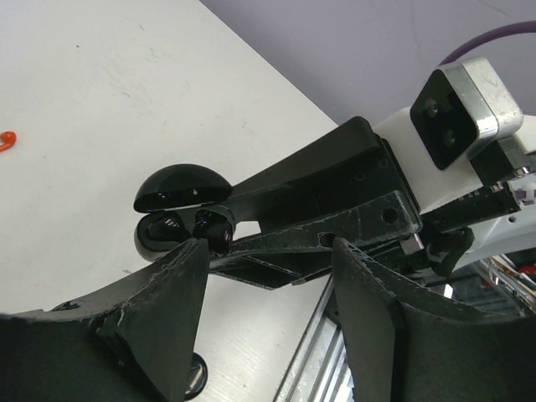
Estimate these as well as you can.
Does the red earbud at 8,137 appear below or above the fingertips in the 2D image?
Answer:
The red earbud at 8,137 appears above the fingertips in the 2D image.
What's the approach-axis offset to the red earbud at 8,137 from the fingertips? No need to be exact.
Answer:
Roughly 0.21 metres.
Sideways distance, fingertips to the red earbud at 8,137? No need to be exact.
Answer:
About 0.30 metres left, I think.
